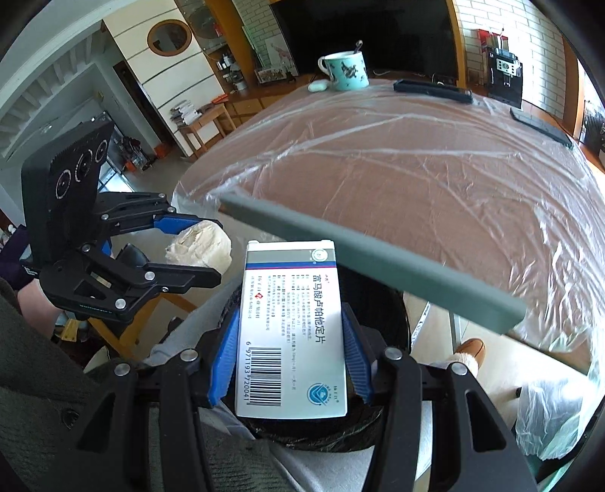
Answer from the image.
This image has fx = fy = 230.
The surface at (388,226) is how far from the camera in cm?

17.6 centimetres

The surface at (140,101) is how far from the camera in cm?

247.1 centimetres

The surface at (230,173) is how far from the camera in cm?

30.3 centimetres

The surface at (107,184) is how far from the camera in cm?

372.5 centimetres

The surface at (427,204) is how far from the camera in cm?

17.4 centimetres

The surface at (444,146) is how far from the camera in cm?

20.9 centimetres

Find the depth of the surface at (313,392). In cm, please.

8.8 centimetres

